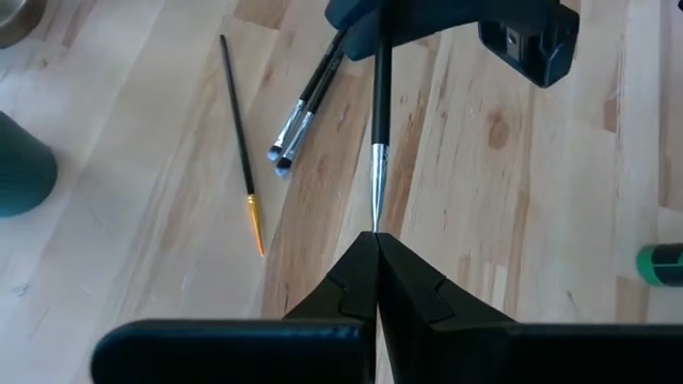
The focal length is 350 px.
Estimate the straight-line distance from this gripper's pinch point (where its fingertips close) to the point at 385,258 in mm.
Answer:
24

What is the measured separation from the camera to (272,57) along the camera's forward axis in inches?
10.66

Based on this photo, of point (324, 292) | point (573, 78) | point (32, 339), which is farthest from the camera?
point (573, 78)

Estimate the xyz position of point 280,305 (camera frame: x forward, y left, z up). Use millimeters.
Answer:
(230, 42, -74)

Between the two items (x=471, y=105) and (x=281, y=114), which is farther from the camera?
(x=471, y=105)

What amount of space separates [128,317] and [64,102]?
0.154m

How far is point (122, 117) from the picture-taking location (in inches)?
9.49

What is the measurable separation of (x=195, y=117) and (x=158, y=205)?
0.223 feet

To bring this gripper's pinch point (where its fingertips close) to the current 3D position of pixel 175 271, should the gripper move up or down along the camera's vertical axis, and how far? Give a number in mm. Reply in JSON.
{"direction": "down", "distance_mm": 31}

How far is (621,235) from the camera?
11.24 inches

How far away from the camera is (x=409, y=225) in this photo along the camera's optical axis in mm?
258

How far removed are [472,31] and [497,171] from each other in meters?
0.131

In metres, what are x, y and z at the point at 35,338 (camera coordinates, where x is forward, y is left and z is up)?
(0.204, 0.183, -0.086)

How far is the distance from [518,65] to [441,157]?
94 mm

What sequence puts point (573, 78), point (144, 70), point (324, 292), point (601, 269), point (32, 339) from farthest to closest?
point (573, 78) → point (601, 269) → point (144, 70) → point (32, 339) → point (324, 292)

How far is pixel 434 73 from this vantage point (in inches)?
11.51

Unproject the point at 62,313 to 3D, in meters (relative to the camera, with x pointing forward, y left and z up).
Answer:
(0.209, 0.172, -0.072)

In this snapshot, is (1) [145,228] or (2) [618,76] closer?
(1) [145,228]

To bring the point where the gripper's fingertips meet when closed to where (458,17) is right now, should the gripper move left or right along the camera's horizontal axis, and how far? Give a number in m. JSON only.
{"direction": "right", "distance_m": 0.036}

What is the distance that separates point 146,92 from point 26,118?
77mm

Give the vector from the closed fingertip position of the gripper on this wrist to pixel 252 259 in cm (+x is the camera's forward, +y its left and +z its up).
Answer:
(12.5, 7.2, -2.5)

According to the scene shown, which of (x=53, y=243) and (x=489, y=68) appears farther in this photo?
(x=489, y=68)

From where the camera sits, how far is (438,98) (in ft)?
0.942

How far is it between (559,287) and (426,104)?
179 mm

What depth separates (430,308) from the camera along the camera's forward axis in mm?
62

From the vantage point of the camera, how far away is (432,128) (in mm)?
280

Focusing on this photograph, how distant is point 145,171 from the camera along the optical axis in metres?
0.236
